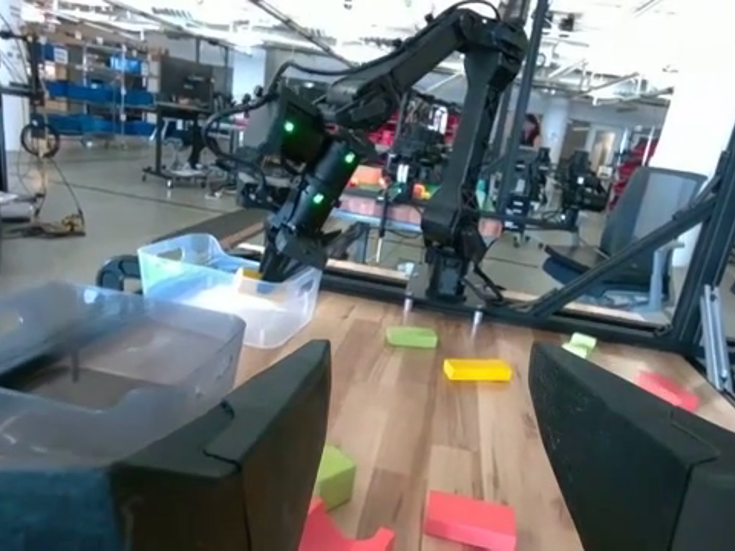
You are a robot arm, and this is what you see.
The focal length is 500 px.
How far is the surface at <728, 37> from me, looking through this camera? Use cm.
~330.3 centimeters

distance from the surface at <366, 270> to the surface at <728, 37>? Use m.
~3.865 meters

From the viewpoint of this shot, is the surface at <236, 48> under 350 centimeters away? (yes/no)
no

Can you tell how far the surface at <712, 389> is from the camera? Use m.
~0.608 meters

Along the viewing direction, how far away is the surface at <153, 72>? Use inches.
~204.6 inches

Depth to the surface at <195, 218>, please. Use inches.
~180.9 inches

